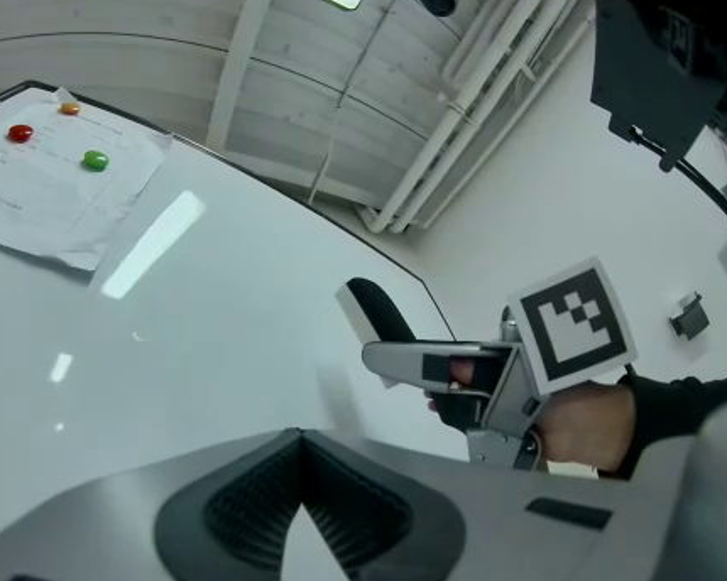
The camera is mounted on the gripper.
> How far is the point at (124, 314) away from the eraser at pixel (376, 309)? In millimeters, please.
Approx. 218 millimeters
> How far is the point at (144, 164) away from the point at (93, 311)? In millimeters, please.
Approx. 231 millimeters
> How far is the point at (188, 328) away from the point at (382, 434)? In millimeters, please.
Approx. 250 millimeters
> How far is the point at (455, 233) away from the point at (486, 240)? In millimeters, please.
Approx. 234 millimeters
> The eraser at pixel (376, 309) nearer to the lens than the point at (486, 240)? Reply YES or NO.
YES
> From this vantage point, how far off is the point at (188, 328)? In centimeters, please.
Approx. 17.5 centimeters
